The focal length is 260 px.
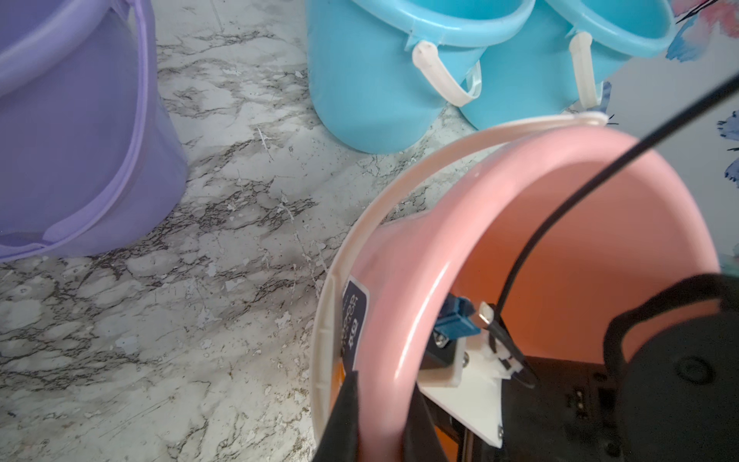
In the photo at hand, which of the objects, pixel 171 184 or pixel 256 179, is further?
pixel 256 179

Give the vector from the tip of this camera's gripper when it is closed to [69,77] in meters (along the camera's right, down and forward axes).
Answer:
(-0.142, -0.120, 0.026)

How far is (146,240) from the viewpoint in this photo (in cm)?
24.8

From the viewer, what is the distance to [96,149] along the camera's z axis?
0.485 feet

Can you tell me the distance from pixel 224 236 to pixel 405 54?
23.2 centimetres

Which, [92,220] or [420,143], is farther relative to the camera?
[420,143]

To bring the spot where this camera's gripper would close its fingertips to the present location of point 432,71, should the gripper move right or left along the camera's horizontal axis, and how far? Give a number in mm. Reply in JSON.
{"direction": "right", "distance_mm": 43}

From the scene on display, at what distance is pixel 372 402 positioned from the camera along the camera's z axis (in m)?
0.065

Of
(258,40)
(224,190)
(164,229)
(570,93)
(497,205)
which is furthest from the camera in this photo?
(258,40)

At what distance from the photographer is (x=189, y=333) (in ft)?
0.768

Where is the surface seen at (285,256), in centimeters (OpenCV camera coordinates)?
(-9.4, 2.1, 27.8)

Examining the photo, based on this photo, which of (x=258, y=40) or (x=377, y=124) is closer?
(x=377, y=124)

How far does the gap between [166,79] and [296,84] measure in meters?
0.148

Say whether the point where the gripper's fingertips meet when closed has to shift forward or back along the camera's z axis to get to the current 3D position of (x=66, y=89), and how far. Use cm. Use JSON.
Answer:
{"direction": "forward", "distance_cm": 2.7}

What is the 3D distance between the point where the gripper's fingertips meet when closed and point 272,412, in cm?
19.1

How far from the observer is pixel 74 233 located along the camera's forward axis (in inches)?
6.19

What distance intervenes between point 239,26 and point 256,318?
1.215 feet

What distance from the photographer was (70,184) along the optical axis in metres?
0.145

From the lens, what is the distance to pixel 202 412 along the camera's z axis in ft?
0.719

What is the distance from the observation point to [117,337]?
0.721 feet

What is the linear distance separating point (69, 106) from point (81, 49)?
0.086ft

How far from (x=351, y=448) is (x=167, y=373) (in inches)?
9.46

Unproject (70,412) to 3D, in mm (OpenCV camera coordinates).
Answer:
(-233, 127, 198)

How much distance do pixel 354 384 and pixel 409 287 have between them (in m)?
0.036

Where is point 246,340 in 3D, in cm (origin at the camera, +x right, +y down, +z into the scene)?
(-12.0, 9.3, 24.4)

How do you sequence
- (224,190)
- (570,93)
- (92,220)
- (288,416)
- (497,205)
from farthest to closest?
(570,93), (224,190), (288,416), (92,220), (497,205)

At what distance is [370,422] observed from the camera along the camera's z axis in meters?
0.065
